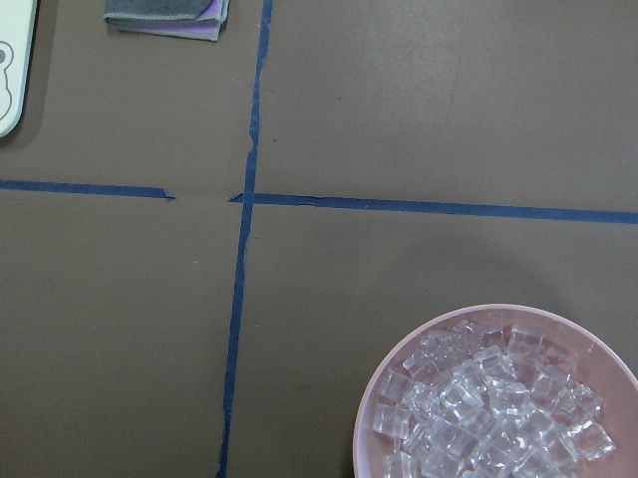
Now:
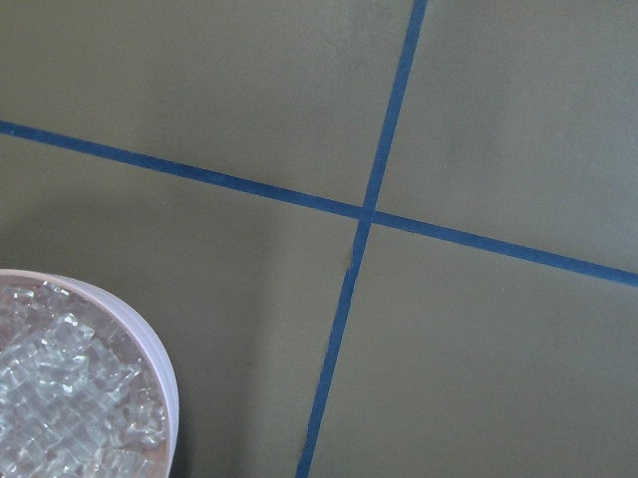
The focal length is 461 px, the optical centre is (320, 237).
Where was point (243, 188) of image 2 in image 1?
[582, 218]
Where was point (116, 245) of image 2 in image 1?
[476, 287]
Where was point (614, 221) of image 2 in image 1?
out of view
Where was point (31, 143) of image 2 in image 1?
[385, 213]
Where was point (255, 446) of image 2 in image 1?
out of view
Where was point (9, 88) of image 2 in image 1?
[359, 170]
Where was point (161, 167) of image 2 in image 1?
[504, 213]
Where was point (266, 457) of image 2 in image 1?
out of view
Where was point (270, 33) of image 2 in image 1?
[576, 85]
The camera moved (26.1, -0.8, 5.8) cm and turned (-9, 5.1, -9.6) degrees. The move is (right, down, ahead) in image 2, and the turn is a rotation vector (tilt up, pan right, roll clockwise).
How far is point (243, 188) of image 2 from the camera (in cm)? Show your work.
Match in image 1: (582, 218)
Lens distortion: small
With the camera's turn undone = (582, 218) rotated by (9, -5.1, 9.6) degrees = (538, 187)
Disparity in x = 538 − 243 = 295 px
Pixels from centre = 538 − 320 = 218 px
Depth = (focal length × move right − pixels from centre × move ahead) ÷ disparity = (461 × 26.1 − 218 × 5.8) ÷ 295 = (12032.1 − 1264.4) ÷ 295 = 10767.7 ÷ 295 = 36.5 cm
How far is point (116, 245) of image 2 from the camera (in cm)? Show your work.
Match in image 1: (476, 287)
Lens distortion: small
With the camera's turn undone = (476, 287) rotated by (9, -5.1, 9.6) degrees = (426, 235)
Disparity in x = 426 − 116 = 310 px
Pixels from centre = 426 − 320 = 106 px
Depth = (focal length × move right − pixels from centre × move ahead) ÷ disparity = (461 × 26.1 − 106 × 5.8) ÷ 310 = (12032.1 − 614.8) ÷ 310 = 11417.3 ÷ 310 = 36.8 cm
